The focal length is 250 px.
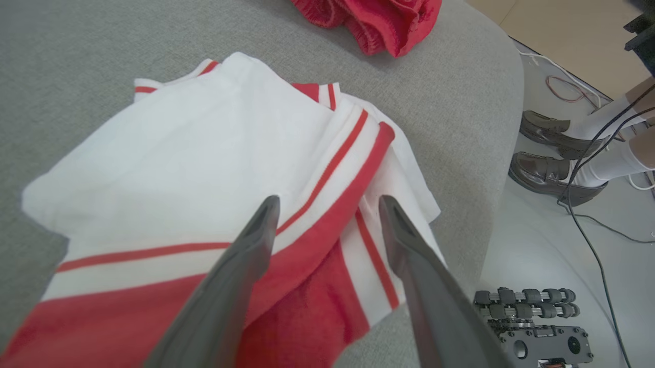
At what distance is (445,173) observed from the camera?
0.668ft

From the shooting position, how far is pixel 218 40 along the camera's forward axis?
0.730 feet

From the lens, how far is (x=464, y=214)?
193 mm

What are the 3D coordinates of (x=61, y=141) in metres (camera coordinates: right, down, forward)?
(-0.163, -0.022, 0.149)

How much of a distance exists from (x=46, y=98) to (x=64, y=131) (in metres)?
0.04

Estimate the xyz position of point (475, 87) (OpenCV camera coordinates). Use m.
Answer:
(0.168, -0.099, 0.273)

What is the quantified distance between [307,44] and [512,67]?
274 millimetres

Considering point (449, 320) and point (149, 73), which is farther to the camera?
point (149, 73)

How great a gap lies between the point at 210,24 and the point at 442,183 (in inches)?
10.05

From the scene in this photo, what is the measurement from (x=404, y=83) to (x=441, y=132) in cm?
6.2

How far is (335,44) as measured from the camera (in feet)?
0.83

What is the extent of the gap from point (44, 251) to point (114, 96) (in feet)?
0.36

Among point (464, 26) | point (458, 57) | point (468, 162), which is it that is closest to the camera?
point (468, 162)

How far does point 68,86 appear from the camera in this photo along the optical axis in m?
0.17

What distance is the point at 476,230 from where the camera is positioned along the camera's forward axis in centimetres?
19.0

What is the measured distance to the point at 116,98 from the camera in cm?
17.2

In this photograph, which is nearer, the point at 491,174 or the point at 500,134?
the point at 491,174

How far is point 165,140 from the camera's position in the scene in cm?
13.6

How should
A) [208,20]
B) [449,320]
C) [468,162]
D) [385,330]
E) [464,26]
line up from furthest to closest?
[464,26] → [208,20] → [468,162] → [385,330] → [449,320]

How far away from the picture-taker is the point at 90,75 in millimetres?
180

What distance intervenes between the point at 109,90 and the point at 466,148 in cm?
28.7

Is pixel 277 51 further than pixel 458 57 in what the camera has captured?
No

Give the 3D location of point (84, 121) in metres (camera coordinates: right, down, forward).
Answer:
(-0.157, -0.036, 0.158)
